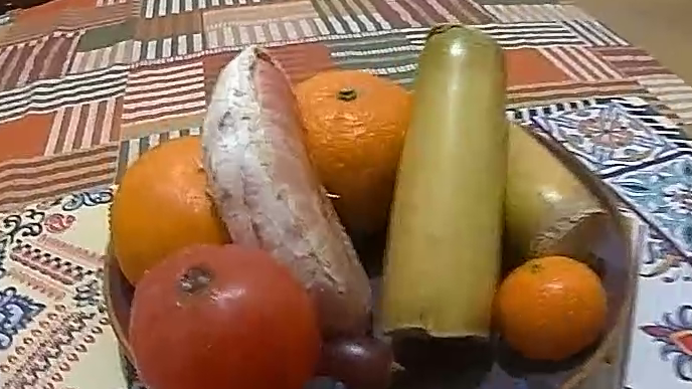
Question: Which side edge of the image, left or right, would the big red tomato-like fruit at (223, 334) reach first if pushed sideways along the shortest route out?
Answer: Left.

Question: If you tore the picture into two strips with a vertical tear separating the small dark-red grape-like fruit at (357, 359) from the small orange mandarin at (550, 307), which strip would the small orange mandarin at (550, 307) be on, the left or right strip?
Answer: Right.

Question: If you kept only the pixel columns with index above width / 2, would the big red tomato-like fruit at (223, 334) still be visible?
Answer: No.

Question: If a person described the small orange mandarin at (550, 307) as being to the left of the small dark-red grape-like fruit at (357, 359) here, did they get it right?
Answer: No.

